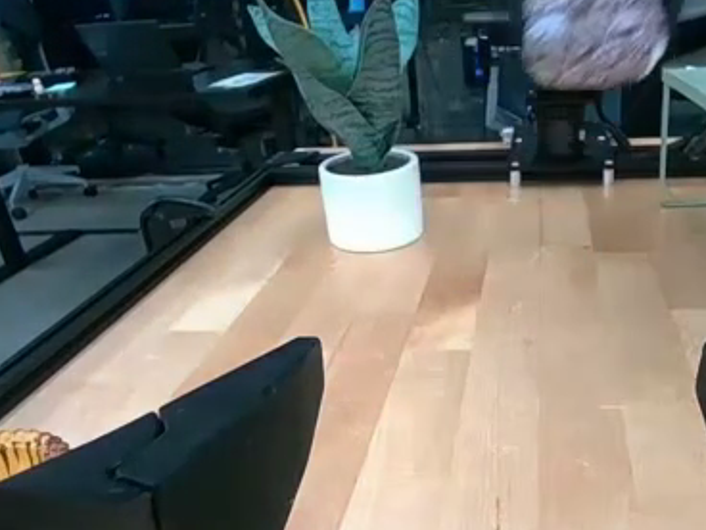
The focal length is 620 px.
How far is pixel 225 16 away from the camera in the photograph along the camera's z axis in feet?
8.413

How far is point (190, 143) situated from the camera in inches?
144.35

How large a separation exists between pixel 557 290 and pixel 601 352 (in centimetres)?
9.1

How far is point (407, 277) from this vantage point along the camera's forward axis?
1.759ft

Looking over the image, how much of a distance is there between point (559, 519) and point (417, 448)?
0.088m

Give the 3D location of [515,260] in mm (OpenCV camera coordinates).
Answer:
(145, -4, 540)

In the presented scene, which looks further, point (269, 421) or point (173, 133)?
point (173, 133)

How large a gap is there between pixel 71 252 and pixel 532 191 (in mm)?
2808

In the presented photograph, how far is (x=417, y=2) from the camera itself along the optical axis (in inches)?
22.25

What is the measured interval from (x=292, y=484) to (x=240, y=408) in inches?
0.91

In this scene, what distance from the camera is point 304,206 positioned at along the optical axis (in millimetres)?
738

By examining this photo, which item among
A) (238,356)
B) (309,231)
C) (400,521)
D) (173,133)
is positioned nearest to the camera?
(400,521)

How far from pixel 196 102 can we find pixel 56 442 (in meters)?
2.062

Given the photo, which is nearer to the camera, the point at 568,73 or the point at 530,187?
the point at 568,73

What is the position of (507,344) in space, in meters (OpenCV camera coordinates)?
(0.108, 0.056, 0.422)

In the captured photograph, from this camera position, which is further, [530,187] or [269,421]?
[530,187]

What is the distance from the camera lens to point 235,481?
0.078 metres

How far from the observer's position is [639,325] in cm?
41.7

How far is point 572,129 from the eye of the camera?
70.3 cm

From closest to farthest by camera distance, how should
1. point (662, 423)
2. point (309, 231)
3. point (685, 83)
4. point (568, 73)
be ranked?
1. point (568, 73)
2. point (662, 423)
3. point (685, 83)
4. point (309, 231)

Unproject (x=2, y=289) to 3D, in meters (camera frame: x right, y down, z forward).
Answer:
(-1.418, 0.098, 2.794)

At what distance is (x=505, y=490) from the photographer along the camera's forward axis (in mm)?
306

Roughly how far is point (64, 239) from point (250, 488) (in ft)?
11.343
